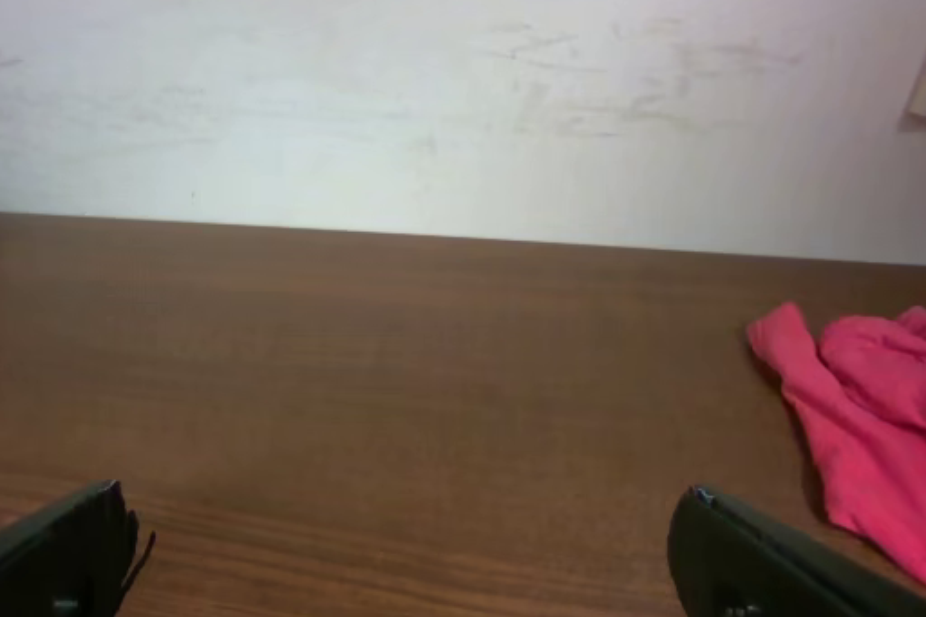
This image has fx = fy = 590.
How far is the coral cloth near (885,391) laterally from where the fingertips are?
30.0 cm to the right
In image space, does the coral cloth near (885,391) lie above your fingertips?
yes
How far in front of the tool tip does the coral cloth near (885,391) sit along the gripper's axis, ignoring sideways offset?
23.4 cm
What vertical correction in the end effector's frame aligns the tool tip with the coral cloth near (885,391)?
13.2 cm down
